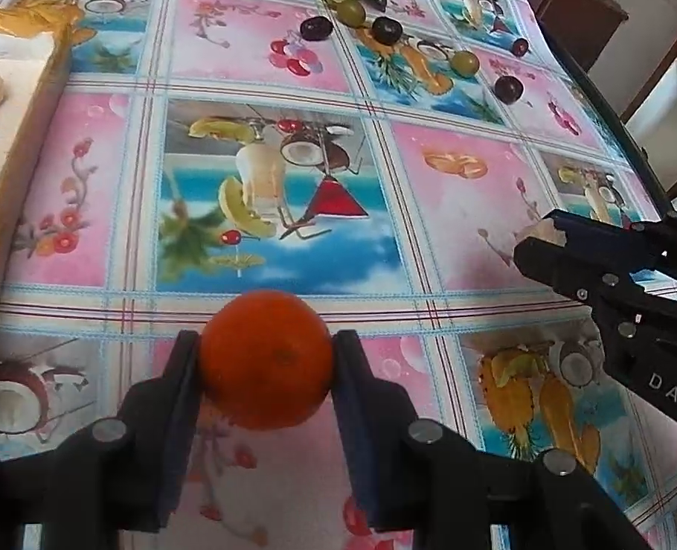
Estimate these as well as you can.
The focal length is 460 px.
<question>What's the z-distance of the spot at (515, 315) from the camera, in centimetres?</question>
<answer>It's 24.8 centimetres away.</answer>
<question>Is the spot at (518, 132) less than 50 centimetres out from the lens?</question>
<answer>yes</answer>
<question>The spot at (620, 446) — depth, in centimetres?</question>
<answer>22.7 centimetres, roughly.</answer>
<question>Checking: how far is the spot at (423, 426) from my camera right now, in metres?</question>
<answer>0.085 metres, roughly.</answer>
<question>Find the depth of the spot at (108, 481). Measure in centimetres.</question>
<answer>Depth: 6.6 centimetres.</answer>
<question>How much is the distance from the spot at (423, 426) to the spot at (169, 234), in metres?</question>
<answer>About 0.156 metres apart.</answer>
